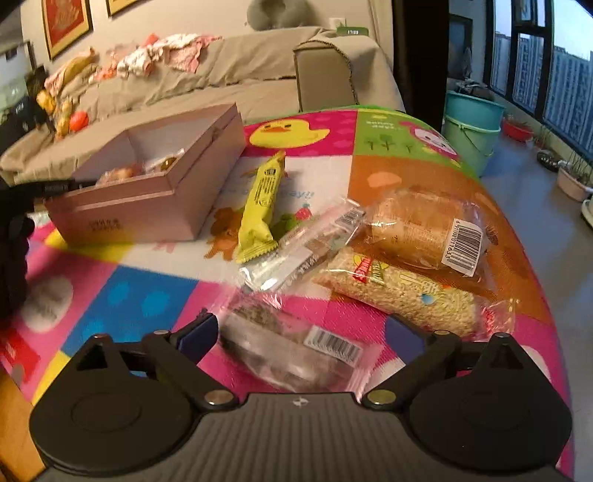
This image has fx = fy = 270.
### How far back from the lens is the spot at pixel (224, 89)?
I'd say 103.8cm.

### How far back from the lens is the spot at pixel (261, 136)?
I'd say 38.4cm.

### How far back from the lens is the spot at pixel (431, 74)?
I'd say 89.6cm.

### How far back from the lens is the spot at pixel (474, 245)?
I'd say 13.7cm.

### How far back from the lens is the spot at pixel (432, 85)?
I'd say 93.7cm.

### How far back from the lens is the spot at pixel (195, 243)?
I'd say 22.0cm.

